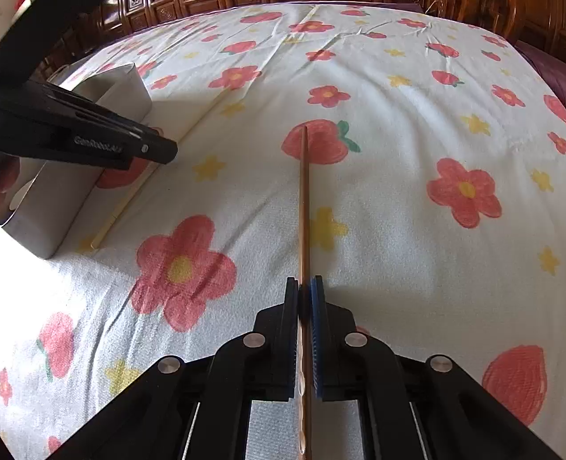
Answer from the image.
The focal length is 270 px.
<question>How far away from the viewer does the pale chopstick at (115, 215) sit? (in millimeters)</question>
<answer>176 mm.</answer>
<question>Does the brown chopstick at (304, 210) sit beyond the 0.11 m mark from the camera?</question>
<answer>Yes.</answer>
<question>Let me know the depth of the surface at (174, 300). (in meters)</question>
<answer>0.136 m.</answer>
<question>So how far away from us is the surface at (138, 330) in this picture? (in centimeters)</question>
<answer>12.9 cm.</answer>
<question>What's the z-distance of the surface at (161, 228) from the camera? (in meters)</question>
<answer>0.162 m.</answer>
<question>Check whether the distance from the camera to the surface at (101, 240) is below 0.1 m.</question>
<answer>No.</answer>
